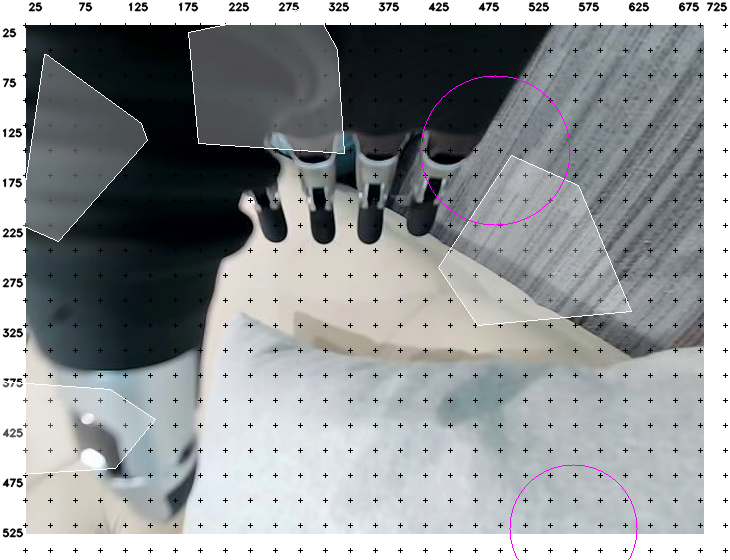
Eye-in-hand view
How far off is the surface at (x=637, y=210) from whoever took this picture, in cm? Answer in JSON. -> {"estimate_cm": 56.5}
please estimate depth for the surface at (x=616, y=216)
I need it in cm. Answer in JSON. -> {"estimate_cm": 58.4}
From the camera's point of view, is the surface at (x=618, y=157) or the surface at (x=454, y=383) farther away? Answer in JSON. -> {"estimate": "surface at (x=618, y=157)"}
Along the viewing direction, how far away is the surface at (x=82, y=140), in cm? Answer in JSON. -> {"estimate_cm": 4.2}
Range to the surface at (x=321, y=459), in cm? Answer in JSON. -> {"estimate_cm": 16.4}
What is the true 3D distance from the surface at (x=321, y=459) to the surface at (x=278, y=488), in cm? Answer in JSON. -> {"estimate_cm": 2.8}
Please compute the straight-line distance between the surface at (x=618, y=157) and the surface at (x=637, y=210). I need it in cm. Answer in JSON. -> {"estimate_cm": 9.7}
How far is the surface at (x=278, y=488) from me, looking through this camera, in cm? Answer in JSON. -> {"estimate_cm": 16.9}
